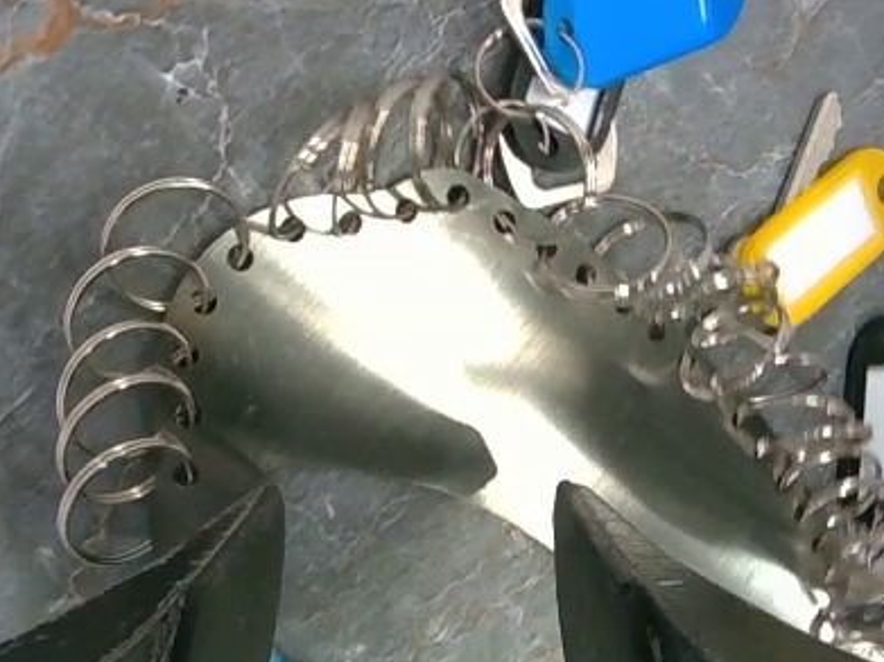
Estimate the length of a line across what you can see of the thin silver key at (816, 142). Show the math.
Actual span ≈ 2.3 cm
Opposite edges: (795, 197), (836, 95)
Apparent span = √((836 - 795)² + (197 - 95)²) = 110 px
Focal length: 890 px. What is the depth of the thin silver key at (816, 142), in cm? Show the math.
Distance = focal length · actual span / apparent span = 890 · 2.3 / 110 = 18.6 cm
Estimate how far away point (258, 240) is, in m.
0.142
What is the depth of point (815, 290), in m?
0.181
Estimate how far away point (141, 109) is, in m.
0.134
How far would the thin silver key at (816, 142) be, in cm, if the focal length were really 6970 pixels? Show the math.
Distance = focal length · actual span / apparent span = 6970 · 2.3 / 110 = 145.7 cm
